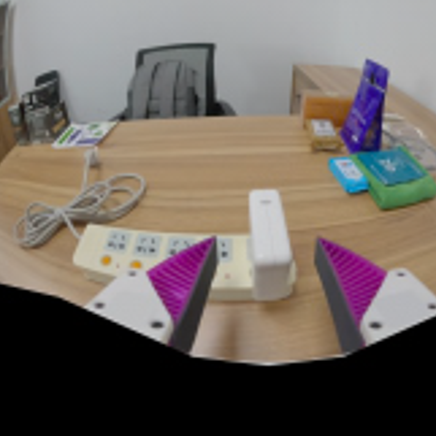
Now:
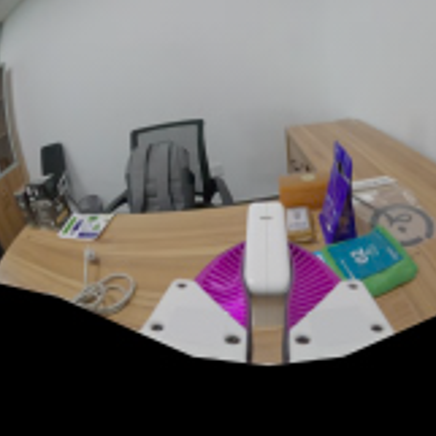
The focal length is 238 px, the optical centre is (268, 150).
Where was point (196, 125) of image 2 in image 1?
[207, 49]
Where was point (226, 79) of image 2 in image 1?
[238, 12]
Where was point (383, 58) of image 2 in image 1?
[399, 15]
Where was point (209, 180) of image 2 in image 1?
[214, 103]
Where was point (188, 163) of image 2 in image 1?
[195, 84]
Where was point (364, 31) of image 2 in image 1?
out of view
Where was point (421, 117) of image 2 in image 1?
[430, 74]
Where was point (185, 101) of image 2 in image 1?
[193, 29]
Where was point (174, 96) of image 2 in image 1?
[183, 23]
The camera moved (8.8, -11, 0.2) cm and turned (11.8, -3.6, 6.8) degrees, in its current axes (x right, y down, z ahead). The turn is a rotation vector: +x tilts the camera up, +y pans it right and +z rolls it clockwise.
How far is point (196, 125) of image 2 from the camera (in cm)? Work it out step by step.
Match in image 1: (207, 49)
Lens distortion: too large to triangulate
Depth ≈ 113.7 cm
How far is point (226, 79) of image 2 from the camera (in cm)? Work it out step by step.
Match in image 1: (238, 12)
Lens distortion: too large to triangulate
Depth ≈ 154.1 cm
